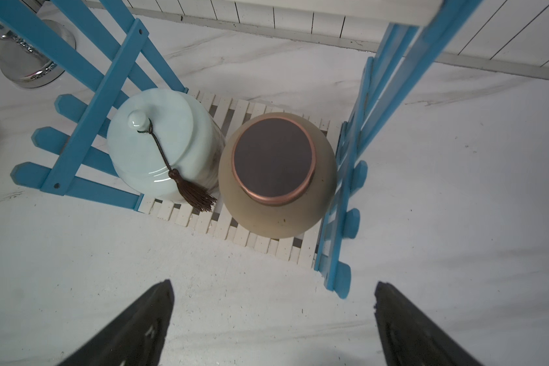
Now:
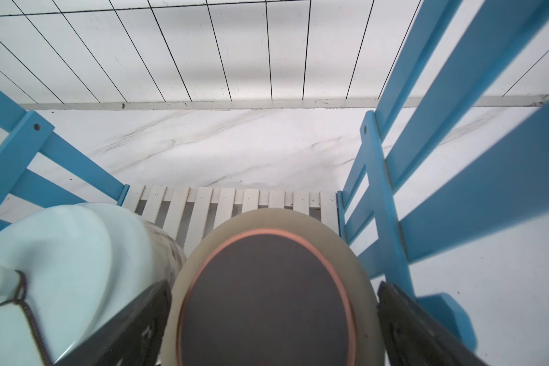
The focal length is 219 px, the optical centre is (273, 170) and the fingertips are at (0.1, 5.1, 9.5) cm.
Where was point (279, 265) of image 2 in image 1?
[283, 135]
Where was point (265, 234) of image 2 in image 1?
[279, 118]
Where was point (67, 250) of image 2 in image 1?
[170, 112]
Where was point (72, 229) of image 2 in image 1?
[171, 102]
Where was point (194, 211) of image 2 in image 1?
[234, 116]
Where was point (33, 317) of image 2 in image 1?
[158, 141]
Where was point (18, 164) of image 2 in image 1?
[132, 57]
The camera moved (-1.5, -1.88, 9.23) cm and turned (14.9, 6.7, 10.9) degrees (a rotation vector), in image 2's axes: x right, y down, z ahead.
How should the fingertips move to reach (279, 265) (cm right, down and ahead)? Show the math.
Match in image 1: (283, 135)
Lens distortion: small, but non-square pixels can throw off triangulation
Depth ≈ 9.1 cm
Right of the camera ≈ 0.3 cm
Down from the camera ≈ 3.6 cm
Offset = (right, down, depth) − fingertips = (0.3, 3.6, 9.1) − (0.1, 5.1, 9.5) = (0.2, -1.5, -0.4) cm
Between the fingers? maybe
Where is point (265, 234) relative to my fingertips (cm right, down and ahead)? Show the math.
Match in image 1: (279, 118)
Lens distortion: small, but non-square pixels can throw off triangulation
Depth ≈ 9.6 cm
Right of the camera ≈ -0.3 cm
Down from the camera ≈ 2.6 cm
Offset = (right, down, depth) − fingertips = (-0.3, 2.6, 9.6) − (0.1, 5.1, 9.5) = (-0.4, -2.5, 0.1) cm
Between the fingers? no
